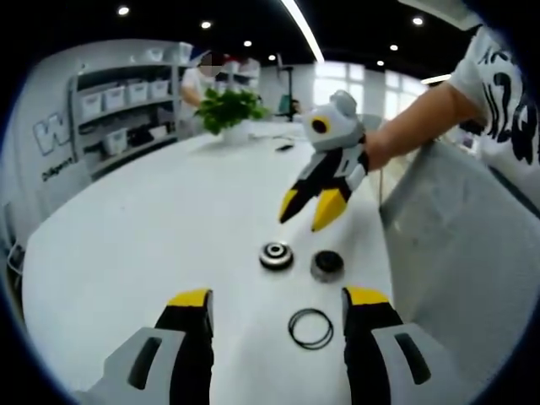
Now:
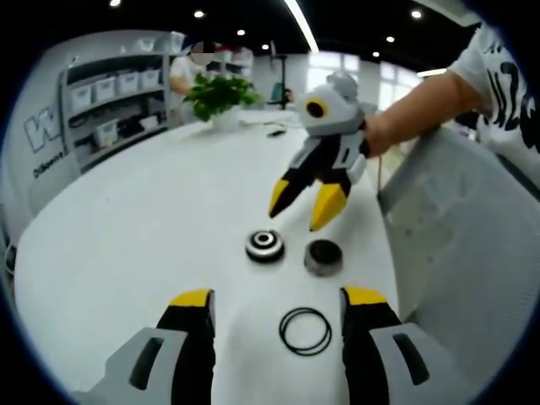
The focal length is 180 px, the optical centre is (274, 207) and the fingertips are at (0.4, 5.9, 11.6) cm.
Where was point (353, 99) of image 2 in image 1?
[353, 116]
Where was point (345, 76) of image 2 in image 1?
[346, 95]
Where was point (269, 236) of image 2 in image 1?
[280, 247]
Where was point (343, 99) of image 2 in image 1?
[344, 116]
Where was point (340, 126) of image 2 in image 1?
[342, 141]
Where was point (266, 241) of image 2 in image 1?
[277, 252]
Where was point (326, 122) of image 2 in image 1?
[330, 137]
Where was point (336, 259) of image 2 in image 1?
[338, 267]
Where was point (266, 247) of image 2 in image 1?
[277, 257]
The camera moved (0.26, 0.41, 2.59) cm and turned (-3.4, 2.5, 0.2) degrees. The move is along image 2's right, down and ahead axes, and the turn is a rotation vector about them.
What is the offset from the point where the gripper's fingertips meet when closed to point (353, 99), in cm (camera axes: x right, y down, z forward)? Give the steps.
In image 1: (353, 116)
Lens distortion: too large to triangulate
Depth: about 17.6 cm
Right of the camera: about 9.7 cm
Down from the camera: about -13.2 cm
Offset = (right, down, depth) - fingertips = (9.7, -13.2, 17.6) - (0.4, 5.9, 11.6) = (9.3, -19.1, 6.0) cm
Would closing now pinch that exact spot? no
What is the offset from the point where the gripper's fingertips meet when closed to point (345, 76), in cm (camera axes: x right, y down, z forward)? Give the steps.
In image 1: (346, 95)
Lens distortion: too large to triangulate
Depth: about 16.0 cm
Right of the camera: about 8.5 cm
Down from the camera: about -15.7 cm
Offset = (right, down, depth) - fingertips = (8.5, -15.7, 16.0) - (0.4, 5.9, 11.6) = (8.1, -21.6, 4.4) cm
Would closing now pinch that exact spot? no
